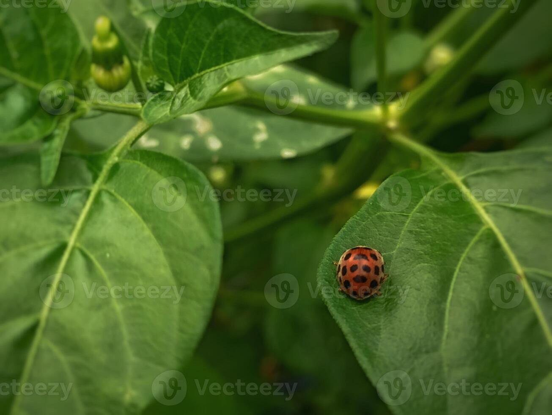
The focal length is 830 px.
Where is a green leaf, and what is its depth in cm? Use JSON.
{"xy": [54, 148], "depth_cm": 11.7}
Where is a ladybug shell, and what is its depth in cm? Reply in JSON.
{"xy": [361, 272], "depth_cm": 9.7}
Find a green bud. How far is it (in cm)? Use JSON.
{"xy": [112, 76], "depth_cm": 11.3}
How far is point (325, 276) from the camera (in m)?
0.101
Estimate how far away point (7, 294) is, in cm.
10.7
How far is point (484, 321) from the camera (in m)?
0.098
